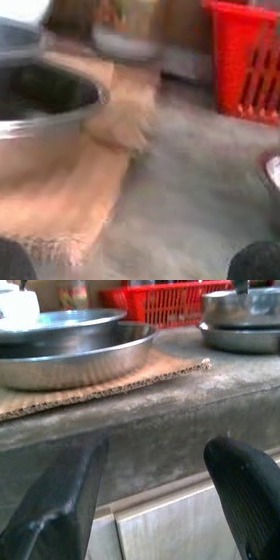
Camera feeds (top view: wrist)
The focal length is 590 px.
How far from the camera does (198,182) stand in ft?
1.004

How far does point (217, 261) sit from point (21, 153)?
85 millimetres

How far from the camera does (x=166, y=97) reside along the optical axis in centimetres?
49.3

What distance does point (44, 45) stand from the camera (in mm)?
280

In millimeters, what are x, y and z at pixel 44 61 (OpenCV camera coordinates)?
(-51, -42, 315)

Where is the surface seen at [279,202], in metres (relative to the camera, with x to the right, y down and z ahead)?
(0.055, 0.025, 0.238)

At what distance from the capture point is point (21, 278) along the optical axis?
8.8 centimetres

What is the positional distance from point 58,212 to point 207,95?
1.077 feet

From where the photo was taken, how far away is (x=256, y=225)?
265 mm

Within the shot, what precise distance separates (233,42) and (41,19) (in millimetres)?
242

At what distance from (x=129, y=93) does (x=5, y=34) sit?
0.140m

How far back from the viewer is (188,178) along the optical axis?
0.310 meters

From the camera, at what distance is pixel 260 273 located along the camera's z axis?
0.304ft

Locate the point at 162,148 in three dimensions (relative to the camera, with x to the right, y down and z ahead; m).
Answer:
(0.013, 0.005, 0.351)

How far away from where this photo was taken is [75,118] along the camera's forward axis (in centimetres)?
23.0

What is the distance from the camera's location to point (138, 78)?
50.8 cm
